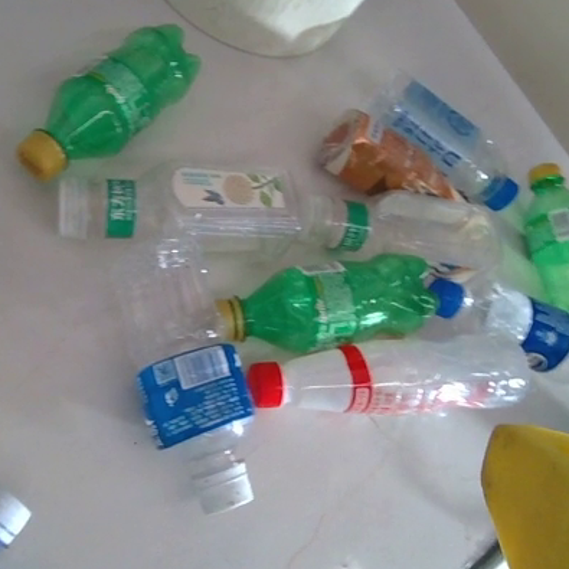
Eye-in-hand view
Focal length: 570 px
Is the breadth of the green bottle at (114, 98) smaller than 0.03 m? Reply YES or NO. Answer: NO
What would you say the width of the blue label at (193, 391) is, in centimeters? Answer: 5.9 cm
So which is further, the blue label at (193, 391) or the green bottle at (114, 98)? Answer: The green bottle
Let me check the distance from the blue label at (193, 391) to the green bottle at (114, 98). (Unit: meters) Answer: 0.199 m
